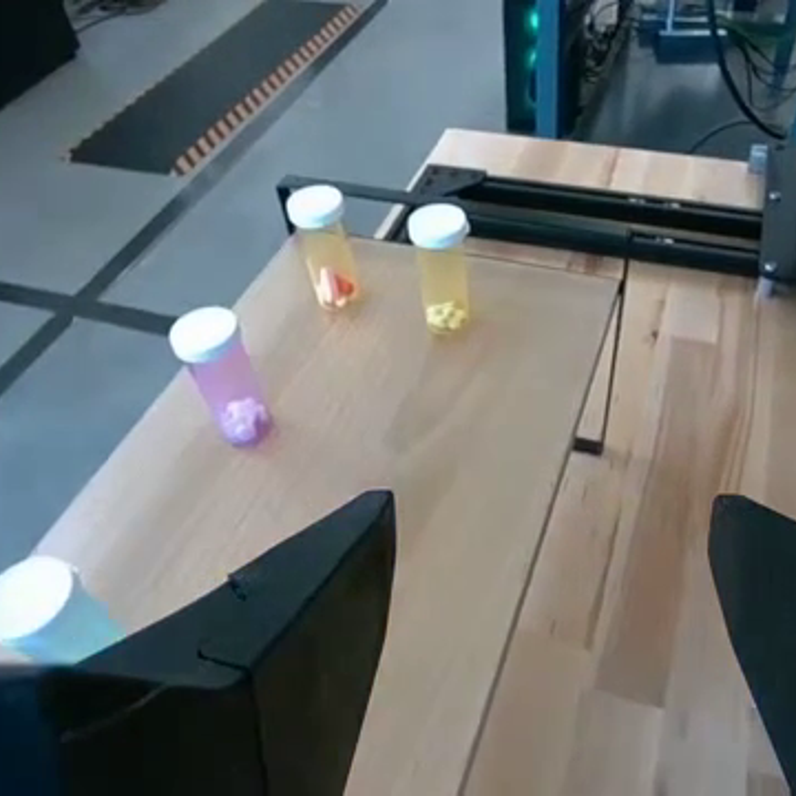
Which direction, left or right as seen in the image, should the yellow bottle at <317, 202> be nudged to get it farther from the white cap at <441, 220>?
left

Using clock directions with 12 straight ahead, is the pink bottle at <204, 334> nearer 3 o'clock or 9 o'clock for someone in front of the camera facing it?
3 o'clock

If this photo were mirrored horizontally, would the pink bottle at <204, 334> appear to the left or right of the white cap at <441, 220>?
right

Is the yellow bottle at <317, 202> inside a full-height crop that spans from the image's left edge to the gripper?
yes

